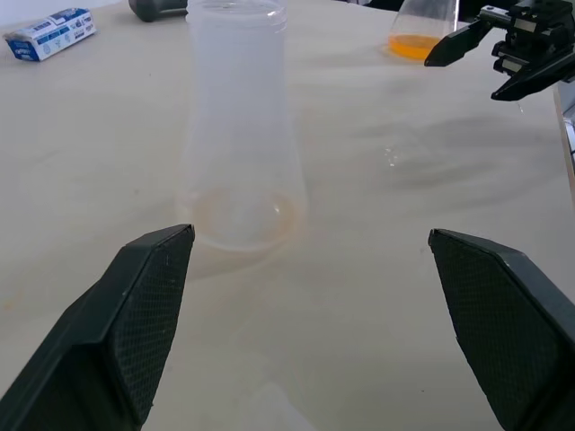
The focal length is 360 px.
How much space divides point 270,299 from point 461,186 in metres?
0.195

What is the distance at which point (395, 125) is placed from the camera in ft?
1.210

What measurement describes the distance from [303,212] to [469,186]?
0.147 m

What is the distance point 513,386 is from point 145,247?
0.256ft

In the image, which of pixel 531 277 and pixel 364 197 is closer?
pixel 531 277

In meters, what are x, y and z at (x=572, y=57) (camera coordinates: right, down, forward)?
(0.239, -0.132, 0.291)

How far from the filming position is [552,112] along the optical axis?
417 mm

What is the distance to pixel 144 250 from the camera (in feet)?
0.243

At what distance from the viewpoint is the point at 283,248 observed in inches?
9.08

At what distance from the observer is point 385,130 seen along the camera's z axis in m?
0.358

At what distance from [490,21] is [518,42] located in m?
0.035

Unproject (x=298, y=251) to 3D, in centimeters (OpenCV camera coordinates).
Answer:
(0.8, 2.3, 22.9)

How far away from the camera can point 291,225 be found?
247 millimetres

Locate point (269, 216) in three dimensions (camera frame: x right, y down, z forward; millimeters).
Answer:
(-12, 1, 252)

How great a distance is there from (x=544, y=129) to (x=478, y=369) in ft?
1.343

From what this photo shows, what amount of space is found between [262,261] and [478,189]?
0.193m

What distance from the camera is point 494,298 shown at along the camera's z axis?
0.235 ft

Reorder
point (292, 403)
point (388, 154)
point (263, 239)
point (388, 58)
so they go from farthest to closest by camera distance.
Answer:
point (388, 58) → point (388, 154) → point (263, 239) → point (292, 403)

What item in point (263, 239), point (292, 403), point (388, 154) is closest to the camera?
point (292, 403)

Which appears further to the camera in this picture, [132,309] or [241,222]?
[241,222]

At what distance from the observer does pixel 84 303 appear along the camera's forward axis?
62 mm

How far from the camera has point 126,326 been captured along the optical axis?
0.060 metres

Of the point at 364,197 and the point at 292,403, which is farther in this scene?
the point at 364,197
